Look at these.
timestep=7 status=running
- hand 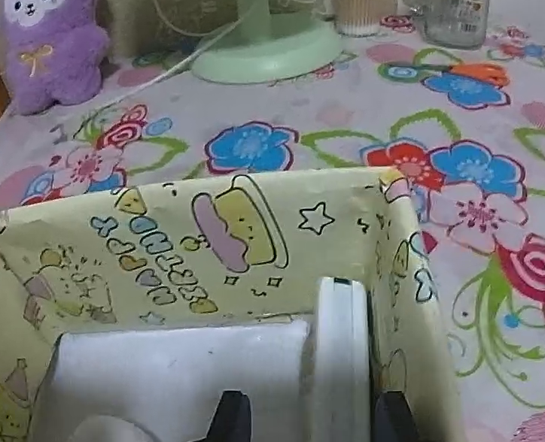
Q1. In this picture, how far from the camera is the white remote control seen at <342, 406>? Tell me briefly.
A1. Depth: 0.153 m.

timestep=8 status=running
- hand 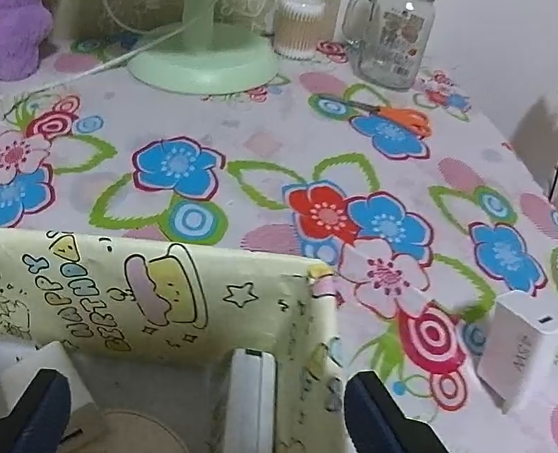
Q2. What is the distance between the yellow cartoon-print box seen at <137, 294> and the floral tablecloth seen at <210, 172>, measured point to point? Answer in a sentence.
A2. I'd say 0.188 m.

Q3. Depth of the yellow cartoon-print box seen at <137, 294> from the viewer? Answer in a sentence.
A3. Its depth is about 0.172 m.

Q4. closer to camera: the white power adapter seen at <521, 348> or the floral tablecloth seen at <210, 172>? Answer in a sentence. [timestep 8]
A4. The white power adapter is in front.

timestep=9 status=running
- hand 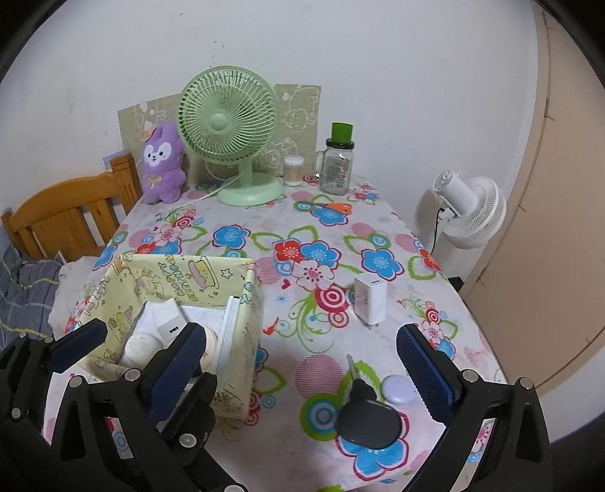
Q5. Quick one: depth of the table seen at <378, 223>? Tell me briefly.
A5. Close to 0.500 m.

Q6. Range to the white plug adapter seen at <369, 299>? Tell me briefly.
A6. 0.277 m or so.

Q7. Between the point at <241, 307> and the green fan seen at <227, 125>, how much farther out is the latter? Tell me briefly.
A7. Around 0.163 m, I think.

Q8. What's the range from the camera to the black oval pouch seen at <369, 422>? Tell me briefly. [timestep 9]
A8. About 0.186 m.

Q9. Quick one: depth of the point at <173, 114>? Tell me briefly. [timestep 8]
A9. Estimated at 0.402 m.

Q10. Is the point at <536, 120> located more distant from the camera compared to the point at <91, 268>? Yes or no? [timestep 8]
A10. yes

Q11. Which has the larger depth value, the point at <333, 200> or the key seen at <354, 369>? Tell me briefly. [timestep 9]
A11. The point at <333, 200>, I'd say.

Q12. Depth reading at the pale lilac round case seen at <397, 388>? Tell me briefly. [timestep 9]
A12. Somewhere near 0.226 m.

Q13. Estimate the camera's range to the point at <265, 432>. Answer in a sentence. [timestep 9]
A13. I'd estimate 0.195 m.

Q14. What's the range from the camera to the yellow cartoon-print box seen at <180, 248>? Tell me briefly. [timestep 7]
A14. 0.193 m from the camera.

